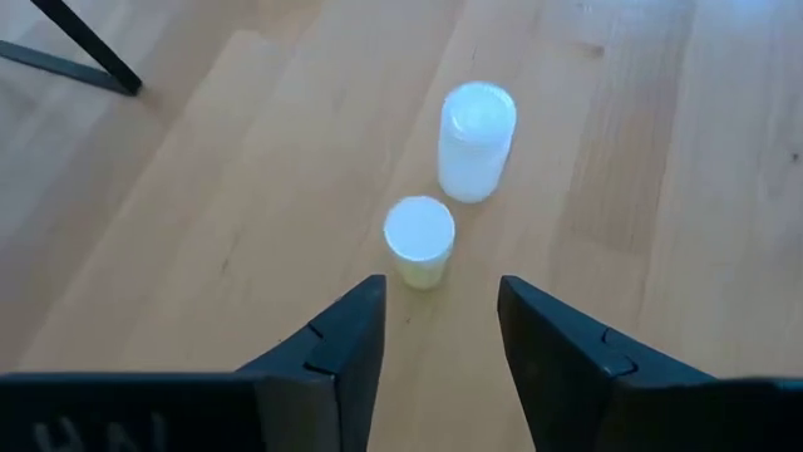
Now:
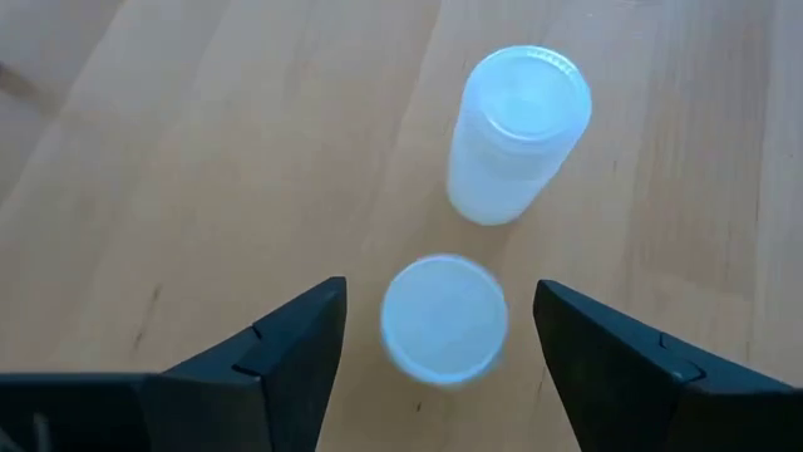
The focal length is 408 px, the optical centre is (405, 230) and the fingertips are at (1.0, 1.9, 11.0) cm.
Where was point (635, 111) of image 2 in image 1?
[576, 126]
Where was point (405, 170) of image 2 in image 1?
[411, 166]
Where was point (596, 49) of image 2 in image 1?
[551, 86]
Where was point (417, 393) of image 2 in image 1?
[408, 310]
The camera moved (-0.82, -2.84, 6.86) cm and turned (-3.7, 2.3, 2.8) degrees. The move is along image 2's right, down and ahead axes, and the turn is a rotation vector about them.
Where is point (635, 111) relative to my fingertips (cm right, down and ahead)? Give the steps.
In image 1: (576, 126)
Lens distortion: small
With the camera's turn undone = (576, 126) rotated by (3.7, -2.3, -2.8) degrees = (554, 91)
Disparity in x = 554 - 635 = -81 px
Pixels from centre = 554 - 405 = 149 px
Depth = (focal length × move right - pixels from centre × move ahead) / disparity = (408 × (-0.82) - 149 × 6.86) / (-81) = (-334.56 - 1022.14) / (-81) = -1356.7 / (-81) = 16.7 cm
Right of the camera ≈ 9.5 cm
Down from the camera ≈ -5.0 cm
Offset = (right, down, depth) - fingertips = (9.5, -5.0, 16.7) - (1.0, 1.9, 11.0) = (8.5, -6.9, 5.7) cm
Between the fingers? no
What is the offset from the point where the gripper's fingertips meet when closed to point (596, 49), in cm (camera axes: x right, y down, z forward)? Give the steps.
In image 1: (551, 86)
Lens distortion: small
With the camera's turn undone = (551, 86) rotated by (3.7, -2.3, -2.8) degrees = (528, 51)
Disparity in x = 528 - 596 = -68 px
Pixels from centre = 528 - 405 = 123 px
Depth = (focal length × move right - pixels from centre × move ahead) / disparity = (408 × (-0.82) - 123 × 6.86) / (-68) = (-334.56 - 843.78) / (-68) = -1178.34 / (-68) = 17.3 cm
Right of the camera ≈ 8.3 cm
Down from the camera ≈ -7.8 cm
Offset = (right, down, depth) - fingertips = (8.3, -7.8, 17.3) - (1.0, 1.9, 11.0) = (7.3, -9.7, 6.3) cm
Between the fingers? no
